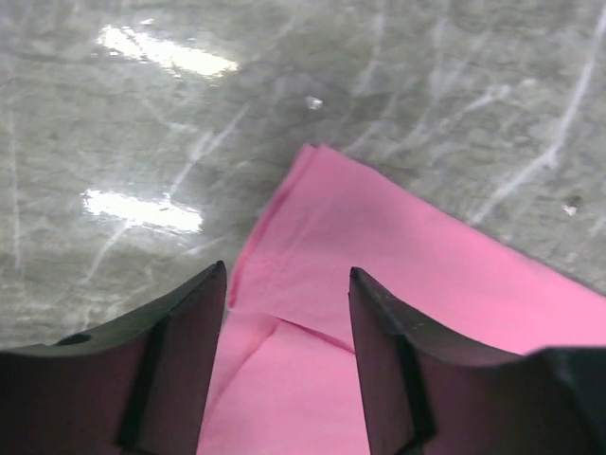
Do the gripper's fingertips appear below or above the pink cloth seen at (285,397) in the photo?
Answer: Above.
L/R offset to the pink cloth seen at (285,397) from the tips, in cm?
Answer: Left 0.5 centimeters.
